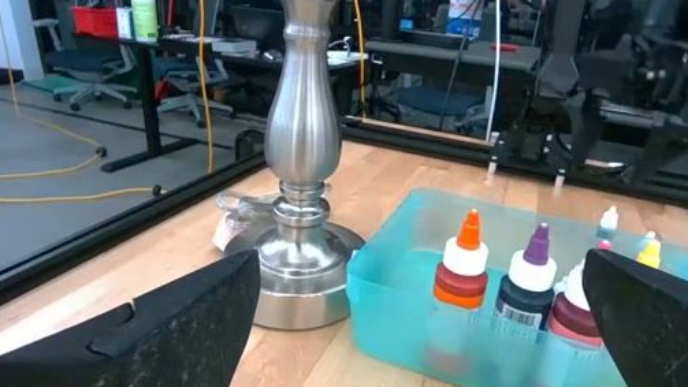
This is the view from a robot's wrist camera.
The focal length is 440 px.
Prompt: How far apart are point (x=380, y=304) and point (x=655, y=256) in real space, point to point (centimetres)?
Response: Around 21.3 centimetres

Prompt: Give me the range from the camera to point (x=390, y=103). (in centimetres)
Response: Around 267.6 centimetres

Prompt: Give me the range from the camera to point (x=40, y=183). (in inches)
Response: Around 93.4 inches

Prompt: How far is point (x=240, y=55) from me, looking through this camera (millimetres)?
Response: Around 2226 millimetres

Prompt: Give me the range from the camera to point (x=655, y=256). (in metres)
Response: Around 0.312 metres

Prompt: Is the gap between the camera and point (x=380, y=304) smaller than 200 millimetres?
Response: No

